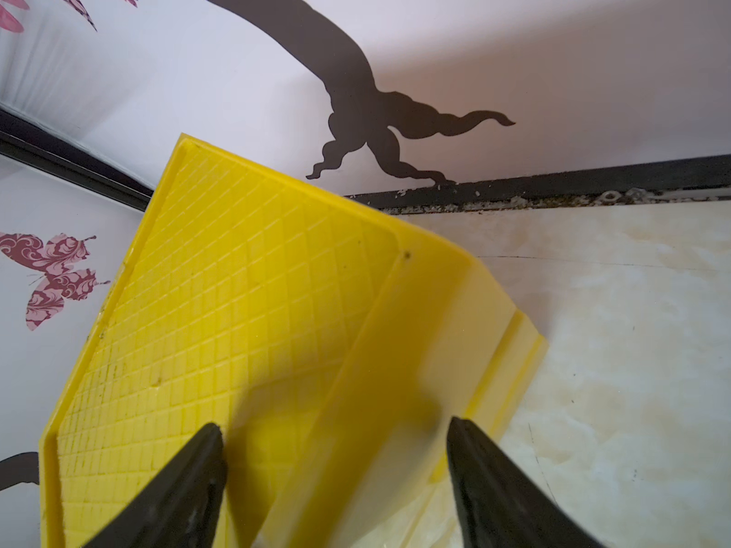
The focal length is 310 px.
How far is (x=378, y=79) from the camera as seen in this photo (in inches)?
9.95

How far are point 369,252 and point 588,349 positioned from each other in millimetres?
229

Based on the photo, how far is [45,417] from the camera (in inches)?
21.26

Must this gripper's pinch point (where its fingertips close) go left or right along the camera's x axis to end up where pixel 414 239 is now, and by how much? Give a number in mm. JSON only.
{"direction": "right", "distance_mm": 19}

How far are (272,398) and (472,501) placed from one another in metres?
0.06

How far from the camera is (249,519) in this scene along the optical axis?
0.08m

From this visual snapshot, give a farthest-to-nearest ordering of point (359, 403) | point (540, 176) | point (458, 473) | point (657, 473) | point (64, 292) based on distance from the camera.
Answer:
point (64, 292), point (540, 176), point (657, 473), point (458, 473), point (359, 403)

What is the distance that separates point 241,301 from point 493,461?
84 millimetres

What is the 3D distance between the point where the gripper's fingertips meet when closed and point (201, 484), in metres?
0.04

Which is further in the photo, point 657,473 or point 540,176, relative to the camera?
point 540,176

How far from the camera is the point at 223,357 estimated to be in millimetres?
100

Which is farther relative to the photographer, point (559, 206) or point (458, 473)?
point (559, 206)

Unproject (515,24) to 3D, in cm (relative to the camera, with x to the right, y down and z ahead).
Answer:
(9.3, -14.6, 19.8)

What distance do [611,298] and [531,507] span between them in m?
0.22

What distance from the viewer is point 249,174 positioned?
0.12 m

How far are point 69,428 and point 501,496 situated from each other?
0.22m

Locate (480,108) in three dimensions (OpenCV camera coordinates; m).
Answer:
(0.093, -0.126, 0.257)

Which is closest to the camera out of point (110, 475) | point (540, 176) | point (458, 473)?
point (458, 473)

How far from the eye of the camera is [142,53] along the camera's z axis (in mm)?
280

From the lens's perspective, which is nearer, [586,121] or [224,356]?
[224,356]

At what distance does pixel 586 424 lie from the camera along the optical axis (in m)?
0.23

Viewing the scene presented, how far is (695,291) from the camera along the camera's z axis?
216 millimetres

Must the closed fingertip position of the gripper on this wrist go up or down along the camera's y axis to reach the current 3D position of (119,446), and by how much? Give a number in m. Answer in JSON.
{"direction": "down", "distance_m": 0.021}

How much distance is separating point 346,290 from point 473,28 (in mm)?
212

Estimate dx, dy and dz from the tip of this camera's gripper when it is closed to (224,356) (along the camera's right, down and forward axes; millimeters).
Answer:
(-39, -22, 4)

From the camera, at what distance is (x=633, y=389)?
22.0 centimetres

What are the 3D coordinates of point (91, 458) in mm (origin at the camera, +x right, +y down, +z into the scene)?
(-130, 82, 136)
